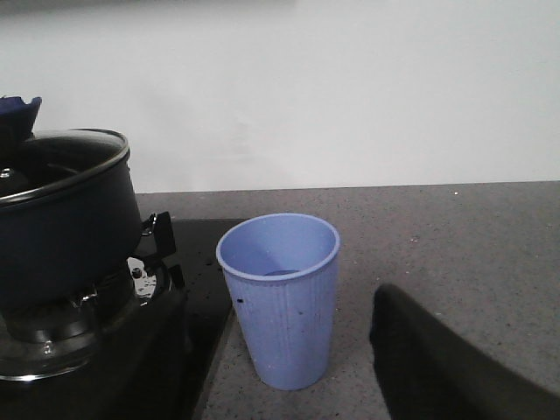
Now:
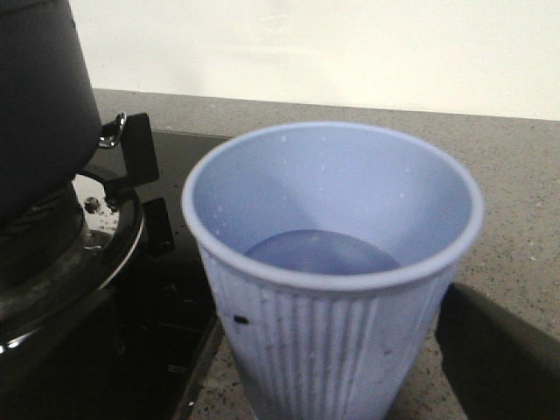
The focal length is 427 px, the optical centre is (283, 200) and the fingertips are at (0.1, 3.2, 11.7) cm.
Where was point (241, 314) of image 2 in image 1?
[240, 298]
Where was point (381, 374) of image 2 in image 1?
[302, 326]
